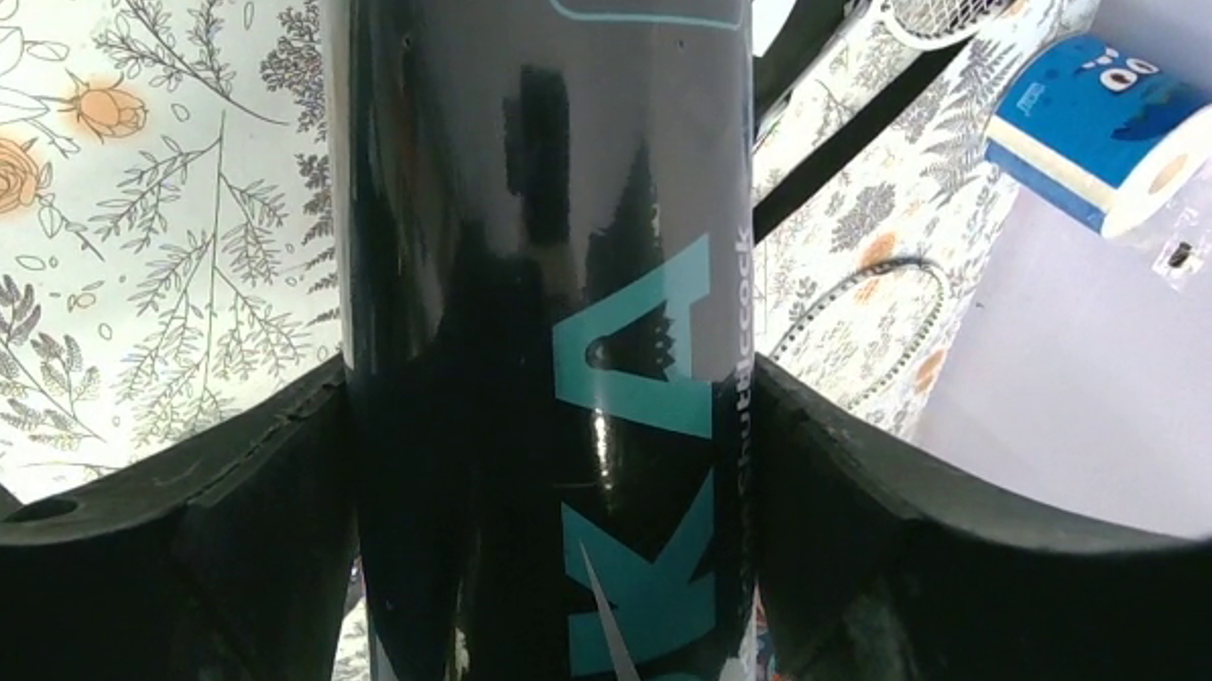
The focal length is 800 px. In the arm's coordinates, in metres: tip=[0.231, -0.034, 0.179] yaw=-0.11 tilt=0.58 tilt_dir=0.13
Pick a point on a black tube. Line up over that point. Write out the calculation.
Black tube: at (541, 90)
Going straight down, the gripper lands at: (277, 20)
Offset right in the picture ≈ -0.009 m (measured in the arm's xy plane; from this camera angle, the point appears right of the landing spot)
Offset up in the picture ≈ 0.065 m (measured in the arm's xy plane; from this camera angle, the point appears below the landing spot)
Picture right, in the arm's axes = (cos(yaw), sin(yaw)) = (cos(-0.11), sin(-0.11)) = (0.994, -0.110)
Picture up, in the arm's axes = (-sin(yaw), cos(yaw)) = (0.110, 0.994)
Move = offset right × picture right + offset up × picture up = -0.009 × (0.994, -0.110) + 0.065 × (0.110, 0.994) = (-0.002, 0.066) m
Goal = tip + move = (0.231, -0.034) + (-0.002, 0.066) = (0.229, 0.032) m
Distance to move = √((-0.002)² + 0.066²) = 0.066 m
Lined up to begin with (within 0.02 m)? 0.066 ≥ 0.02, so no
